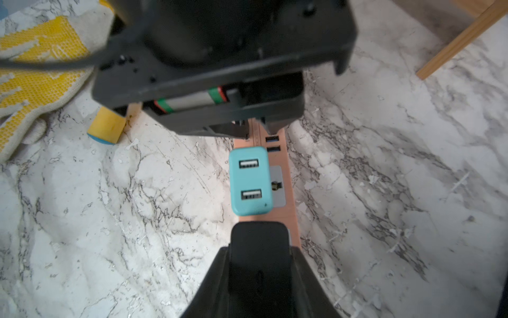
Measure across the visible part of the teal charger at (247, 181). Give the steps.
True size ≈ 2.5 cm
Endpoints: (230, 183), (270, 179)
Apparent size = √((270 - 230)² + (183 - 179)²) = 40 px
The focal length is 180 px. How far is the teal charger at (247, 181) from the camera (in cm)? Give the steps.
Distance from the camera = focal length × true size / apparent size = 180 × 2.5 / 40 = 11.2 cm
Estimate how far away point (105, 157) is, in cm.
19.6
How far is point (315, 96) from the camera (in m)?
0.212
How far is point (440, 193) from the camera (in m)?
0.181
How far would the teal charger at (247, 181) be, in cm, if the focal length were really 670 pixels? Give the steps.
Distance from the camera = focal length × true size / apparent size = 670 × 2.5 / 40 = 41.9 cm
